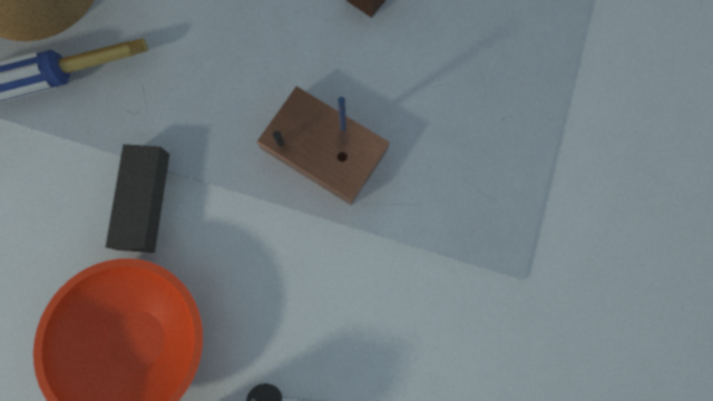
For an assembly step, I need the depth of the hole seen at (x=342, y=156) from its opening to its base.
0.5 in
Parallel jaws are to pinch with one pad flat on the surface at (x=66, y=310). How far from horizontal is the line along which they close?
38°
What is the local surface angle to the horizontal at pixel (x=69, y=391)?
50°
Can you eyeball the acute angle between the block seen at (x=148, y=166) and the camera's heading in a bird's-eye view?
4°
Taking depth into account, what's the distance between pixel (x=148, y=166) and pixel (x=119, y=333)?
4.1 in
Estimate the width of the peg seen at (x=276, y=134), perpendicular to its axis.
0.2 in
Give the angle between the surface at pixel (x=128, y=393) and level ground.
37°
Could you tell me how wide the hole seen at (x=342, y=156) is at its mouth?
0.3 in
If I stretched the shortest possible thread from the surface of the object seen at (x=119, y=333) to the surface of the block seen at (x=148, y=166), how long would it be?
0.3 in
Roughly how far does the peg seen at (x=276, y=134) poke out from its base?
0.6 in
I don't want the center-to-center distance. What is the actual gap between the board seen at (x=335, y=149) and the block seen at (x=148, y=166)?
2.4 in
